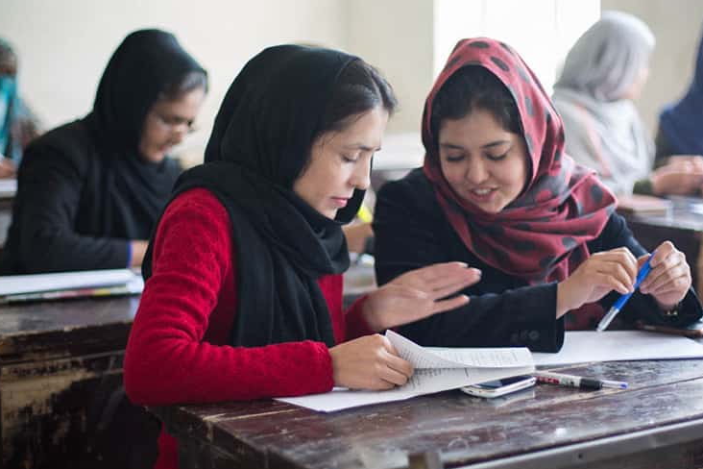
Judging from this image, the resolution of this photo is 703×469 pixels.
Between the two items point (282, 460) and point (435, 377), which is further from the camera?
point (435, 377)

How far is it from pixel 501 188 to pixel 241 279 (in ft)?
1.75

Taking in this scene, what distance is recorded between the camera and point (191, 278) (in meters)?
1.43

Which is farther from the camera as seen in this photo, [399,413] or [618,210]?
[618,210]

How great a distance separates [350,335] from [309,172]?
300mm

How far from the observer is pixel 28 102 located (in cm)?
680

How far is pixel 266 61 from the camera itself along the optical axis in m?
1.63

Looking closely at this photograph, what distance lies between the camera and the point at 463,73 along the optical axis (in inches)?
72.2

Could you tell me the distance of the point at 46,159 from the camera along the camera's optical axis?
9.27 feet

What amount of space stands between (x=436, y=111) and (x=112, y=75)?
1319 mm

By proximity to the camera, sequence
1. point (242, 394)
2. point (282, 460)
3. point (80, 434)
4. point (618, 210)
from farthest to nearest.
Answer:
point (618, 210)
point (80, 434)
point (242, 394)
point (282, 460)

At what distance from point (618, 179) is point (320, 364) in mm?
2713

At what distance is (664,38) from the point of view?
495 centimetres

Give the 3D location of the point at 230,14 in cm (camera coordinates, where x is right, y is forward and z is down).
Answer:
(-77, 731, -140)

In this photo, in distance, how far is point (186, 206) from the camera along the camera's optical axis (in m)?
1.51

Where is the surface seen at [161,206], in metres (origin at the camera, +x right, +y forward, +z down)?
(-0.50, 2.99, -0.07)

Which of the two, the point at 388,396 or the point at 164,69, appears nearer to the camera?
the point at 388,396

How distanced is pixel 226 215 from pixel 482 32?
5187mm

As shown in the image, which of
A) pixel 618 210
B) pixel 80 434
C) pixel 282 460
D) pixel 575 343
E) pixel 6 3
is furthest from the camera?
pixel 6 3

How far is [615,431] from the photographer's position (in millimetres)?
1244

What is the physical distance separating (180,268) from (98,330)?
0.62m

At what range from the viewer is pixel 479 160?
1.82 meters

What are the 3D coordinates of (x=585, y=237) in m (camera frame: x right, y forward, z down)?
(0.40, 1.97, 0.01)
